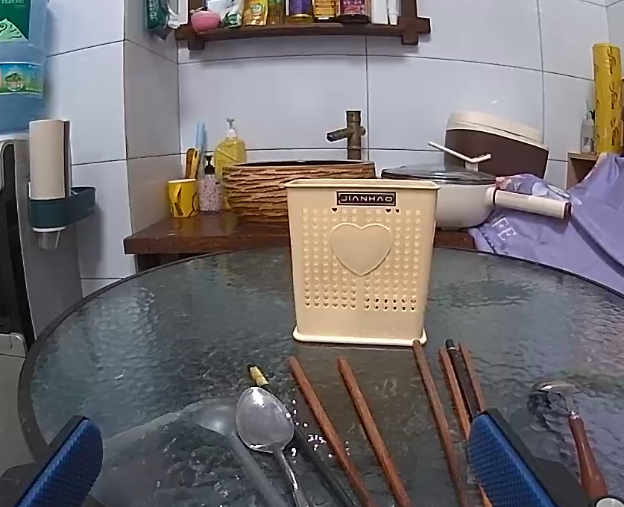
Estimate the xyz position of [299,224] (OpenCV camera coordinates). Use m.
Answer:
(-0.012, -0.027, 0.425)

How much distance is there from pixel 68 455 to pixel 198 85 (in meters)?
1.44

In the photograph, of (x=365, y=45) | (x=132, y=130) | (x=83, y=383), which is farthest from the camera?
(x=365, y=45)

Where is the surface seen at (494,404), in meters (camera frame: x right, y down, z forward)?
(0.147, 0.117, 0.329)

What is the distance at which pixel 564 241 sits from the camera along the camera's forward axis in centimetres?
88.5

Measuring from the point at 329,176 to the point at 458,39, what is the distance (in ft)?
2.44

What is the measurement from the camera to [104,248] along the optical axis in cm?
107.9

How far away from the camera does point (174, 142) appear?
4.405ft

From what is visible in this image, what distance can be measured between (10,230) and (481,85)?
1375mm

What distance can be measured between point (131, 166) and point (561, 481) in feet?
3.69

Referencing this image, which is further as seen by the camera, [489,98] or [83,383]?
[489,98]

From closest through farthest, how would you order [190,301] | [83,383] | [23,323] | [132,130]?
[83,383] → [190,301] → [23,323] → [132,130]

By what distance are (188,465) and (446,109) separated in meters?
1.34

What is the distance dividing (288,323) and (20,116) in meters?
0.83

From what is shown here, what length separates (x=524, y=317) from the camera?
505mm

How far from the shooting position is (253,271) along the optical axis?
71.2 cm

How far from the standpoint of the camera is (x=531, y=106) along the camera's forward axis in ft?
4.39

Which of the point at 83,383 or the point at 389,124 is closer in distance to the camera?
the point at 83,383

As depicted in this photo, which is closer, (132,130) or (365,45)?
(132,130)

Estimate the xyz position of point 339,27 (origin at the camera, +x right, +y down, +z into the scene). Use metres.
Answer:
(0.087, -0.663, 1.228)

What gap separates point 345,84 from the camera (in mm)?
1356

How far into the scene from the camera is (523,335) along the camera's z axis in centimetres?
45.6

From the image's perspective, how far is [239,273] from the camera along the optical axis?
2.303 feet
